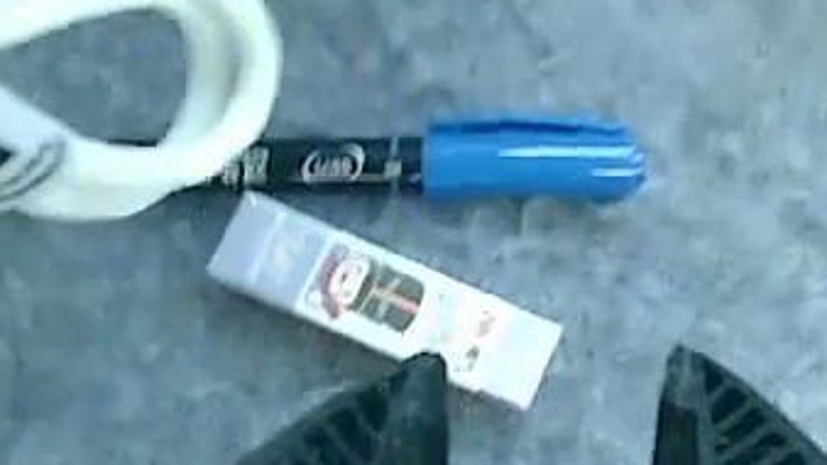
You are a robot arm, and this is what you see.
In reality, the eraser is 1.6 cm wide.
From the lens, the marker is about 20.4 cm away.
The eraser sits 19.3 cm from the camera.
